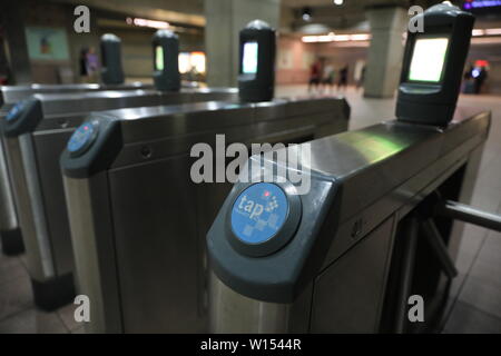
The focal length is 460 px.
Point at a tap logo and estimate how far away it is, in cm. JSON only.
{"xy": [259, 213], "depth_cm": 71.9}
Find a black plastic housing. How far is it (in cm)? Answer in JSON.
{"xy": [452, 69], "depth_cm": 107.3}
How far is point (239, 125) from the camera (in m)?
1.417
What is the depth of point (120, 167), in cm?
115.1
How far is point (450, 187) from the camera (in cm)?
140.2
